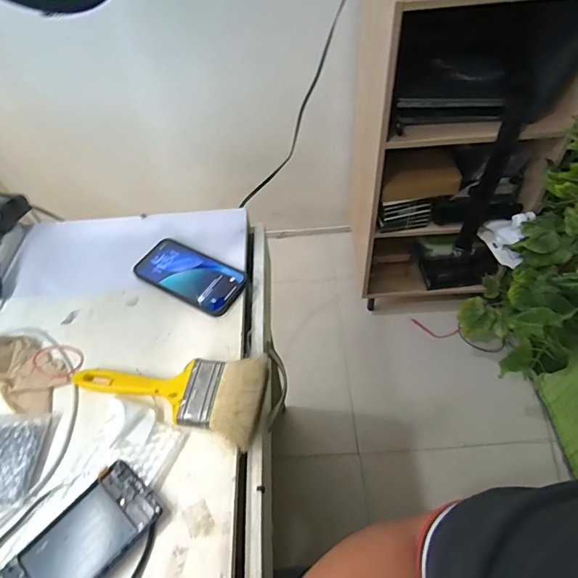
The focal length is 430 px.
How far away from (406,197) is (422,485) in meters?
0.727

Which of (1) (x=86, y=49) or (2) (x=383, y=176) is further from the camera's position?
(1) (x=86, y=49)

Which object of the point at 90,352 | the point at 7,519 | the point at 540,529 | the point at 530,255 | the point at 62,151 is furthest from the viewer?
the point at 62,151

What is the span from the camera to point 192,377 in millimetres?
466

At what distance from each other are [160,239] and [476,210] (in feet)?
2.629

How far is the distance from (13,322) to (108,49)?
3.067ft

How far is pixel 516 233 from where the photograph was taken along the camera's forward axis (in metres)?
1.033

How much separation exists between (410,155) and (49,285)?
759 mm

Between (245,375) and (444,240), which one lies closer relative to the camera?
(245,375)

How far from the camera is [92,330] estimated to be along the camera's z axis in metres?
0.542

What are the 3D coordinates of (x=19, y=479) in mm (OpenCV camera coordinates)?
(-264, 186, 421)

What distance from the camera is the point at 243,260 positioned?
23.28 inches

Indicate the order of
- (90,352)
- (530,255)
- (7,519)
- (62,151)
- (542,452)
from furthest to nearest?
(62,151) > (542,452) > (530,255) > (90,352) > (7,519)

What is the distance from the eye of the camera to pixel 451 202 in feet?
3.556

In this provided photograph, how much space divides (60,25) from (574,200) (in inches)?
50.10

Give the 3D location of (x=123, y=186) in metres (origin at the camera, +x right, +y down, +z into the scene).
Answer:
(-0.560, -0.344, 1.453)

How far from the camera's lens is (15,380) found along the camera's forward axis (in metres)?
0.492

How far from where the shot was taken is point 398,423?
1177 millimetres

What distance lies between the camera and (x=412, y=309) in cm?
139.0

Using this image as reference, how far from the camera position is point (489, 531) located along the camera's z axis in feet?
0.924

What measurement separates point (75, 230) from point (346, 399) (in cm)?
84.0

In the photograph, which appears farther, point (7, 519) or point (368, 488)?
point (368, 488)

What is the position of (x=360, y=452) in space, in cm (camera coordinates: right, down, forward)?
(19.0, 43.3, 114.4)
